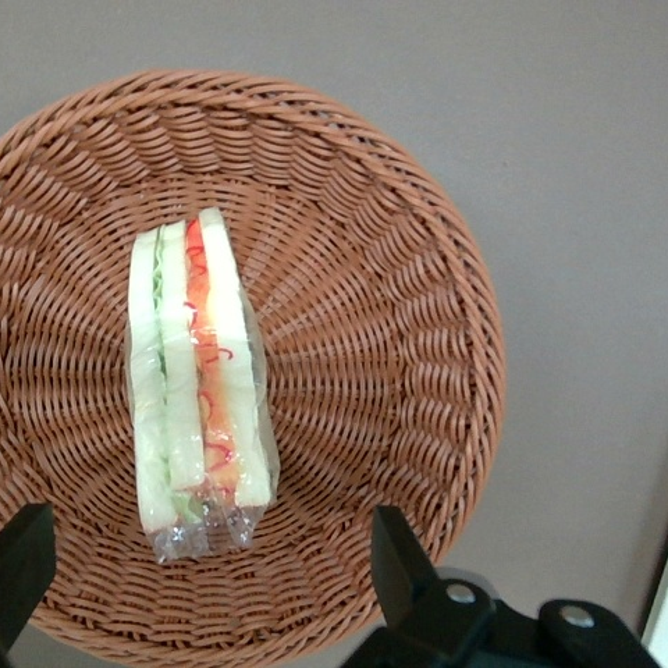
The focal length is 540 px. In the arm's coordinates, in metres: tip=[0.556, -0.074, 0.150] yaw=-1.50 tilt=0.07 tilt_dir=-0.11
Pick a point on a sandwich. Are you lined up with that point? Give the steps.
Sandwich: pixel (196, 377)
Where the gripper would land: (220, 487)
Error right in the image ≈ -0.010 m
Error up in the image ≈ 0.034 m
Image right, in the arm's axes = (cos(yaw), sin(yaw)) = (cos(-1.50), sin(-1.50)) = (0.071, -0.997)
Image up, in the arm's axes = (-sin(yaw), cos(yaw)) = (0.997, 0.071)
Move = error right × image right + error up × image up = -0.010 × (0.071, -0.997) + 0.034 × (0.997, 0.071) = (0.033, 0.012) m
Goal = tip + move = (0.556, -0.074) + (0.033, 0.012) = (0.589, -0.062) m
Length of the move = √(0.033² + 0.012²) = 0.035 m
Lined up (within 0.02 m)? 0.035 ≥ 0.02, so no
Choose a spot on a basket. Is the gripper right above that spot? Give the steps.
Basket: pixel (393, 209)
Where the gripper would land: (220, 487)
Error right in the image ≈ 0.080 m
Error up in the image ≈ 0.105 m
Image right, in the arm's axes = (cos(yaw), sin(yaw)) = (cos(-1.50), sin(-1.50)) = (0.071, -0.997)
Image up, in the arm's axes = (-sin(yaw), cos(yaw)) = (0.997, 0.071)
Move = error right × image right + error up × image up = 0.080 × (0.071, -0.997) + 0.105 × (0.997, 0.071) = (0.110, -0.072) m
Goal = tip + move = (0.556, -0.074) + (0.110, -0.072) = (0.666, -0.146) m
Length of the move = √(0.110² + (-0.072)²) = 0.131 m
Lined up (within 0.02 m)? 0.131 ≥ 0.02, so no
